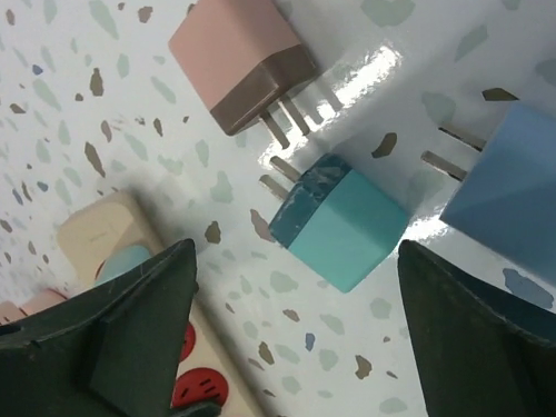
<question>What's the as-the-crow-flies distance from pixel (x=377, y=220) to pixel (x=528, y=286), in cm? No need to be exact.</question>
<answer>That's roughly 6 cm.</answer>
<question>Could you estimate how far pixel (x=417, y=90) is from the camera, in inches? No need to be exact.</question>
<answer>6 in, roughly.</answer>
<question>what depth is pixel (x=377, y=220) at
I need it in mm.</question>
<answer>163 mm from the camera.</answer>
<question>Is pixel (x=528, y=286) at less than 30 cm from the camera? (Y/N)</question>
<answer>Y.</answer>
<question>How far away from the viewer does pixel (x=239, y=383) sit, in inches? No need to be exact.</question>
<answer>12 in or so.</answer>
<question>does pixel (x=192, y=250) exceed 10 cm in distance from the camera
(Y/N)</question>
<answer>Y.</answer>
